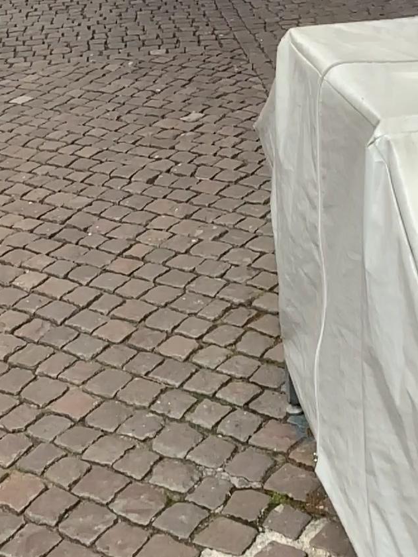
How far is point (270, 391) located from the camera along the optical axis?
8.44ft

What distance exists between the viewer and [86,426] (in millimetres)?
2506

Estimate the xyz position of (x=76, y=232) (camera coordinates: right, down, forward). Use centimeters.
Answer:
(-44, -15, 347)

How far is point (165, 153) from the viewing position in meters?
4.07

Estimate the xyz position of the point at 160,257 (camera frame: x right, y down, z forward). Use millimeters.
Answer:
(-149, -65, 3277)

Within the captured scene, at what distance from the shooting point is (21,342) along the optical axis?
2.87 metres

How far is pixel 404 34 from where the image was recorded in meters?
1.75

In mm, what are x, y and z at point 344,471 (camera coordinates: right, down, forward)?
(236, 336, 1899)

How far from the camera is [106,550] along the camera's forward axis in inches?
83.2

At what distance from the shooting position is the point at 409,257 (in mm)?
1423

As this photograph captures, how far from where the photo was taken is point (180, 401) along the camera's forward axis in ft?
8.40

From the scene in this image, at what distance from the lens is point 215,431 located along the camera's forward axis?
2.44 metres
